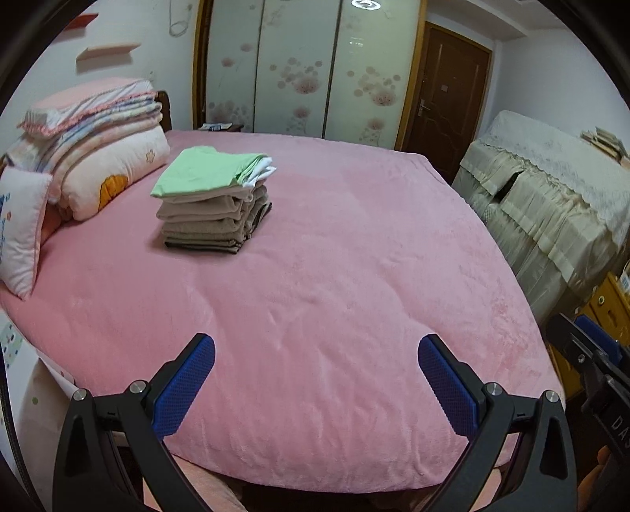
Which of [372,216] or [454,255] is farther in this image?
[372,216]

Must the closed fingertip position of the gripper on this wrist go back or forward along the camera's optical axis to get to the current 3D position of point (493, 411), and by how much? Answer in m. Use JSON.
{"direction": "back", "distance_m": 0.080}

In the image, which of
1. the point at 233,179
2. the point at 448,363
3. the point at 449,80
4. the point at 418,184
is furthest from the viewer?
the point at 449,80

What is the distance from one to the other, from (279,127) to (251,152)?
3.762 ft

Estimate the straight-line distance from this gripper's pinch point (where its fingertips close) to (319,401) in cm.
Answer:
24.4

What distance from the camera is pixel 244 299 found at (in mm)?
446

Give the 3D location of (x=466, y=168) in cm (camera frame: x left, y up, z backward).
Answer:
(-127.6, 82.5, -161.6)

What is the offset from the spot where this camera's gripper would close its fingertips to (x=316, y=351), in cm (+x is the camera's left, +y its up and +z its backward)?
(-0.4, -10.3, -24.7)

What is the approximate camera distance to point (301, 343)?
38.5 cm

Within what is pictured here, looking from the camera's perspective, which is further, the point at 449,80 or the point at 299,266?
the point at 449,80

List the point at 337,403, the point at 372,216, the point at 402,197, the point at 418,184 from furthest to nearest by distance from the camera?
1. the point at 418,184
2. the point at 402,197
3. the point at 372,216
4. the point at 337,403

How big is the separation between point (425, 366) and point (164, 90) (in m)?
2.29

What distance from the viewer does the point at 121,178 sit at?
696mm

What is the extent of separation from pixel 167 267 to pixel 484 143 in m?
2.23

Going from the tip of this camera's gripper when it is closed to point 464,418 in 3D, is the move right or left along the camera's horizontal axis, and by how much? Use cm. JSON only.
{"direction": "right", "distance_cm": 5.3}

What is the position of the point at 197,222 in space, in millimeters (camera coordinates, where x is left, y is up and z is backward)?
(278, 105, -520)

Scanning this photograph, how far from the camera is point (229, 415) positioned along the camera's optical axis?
281 mm

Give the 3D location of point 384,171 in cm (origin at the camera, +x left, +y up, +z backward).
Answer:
(-34.7, 47.2, -108.9)

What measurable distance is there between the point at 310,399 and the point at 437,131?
10.158 feet

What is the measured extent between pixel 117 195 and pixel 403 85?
229.8 cm

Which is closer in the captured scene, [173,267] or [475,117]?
[173,267]

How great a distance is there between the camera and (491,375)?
341mm

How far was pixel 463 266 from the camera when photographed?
1.910ft

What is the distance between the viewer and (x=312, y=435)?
27.4 cm

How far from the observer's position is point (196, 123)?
2.02 meters

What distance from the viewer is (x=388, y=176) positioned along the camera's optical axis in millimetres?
1032

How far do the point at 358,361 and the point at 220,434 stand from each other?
243 mm
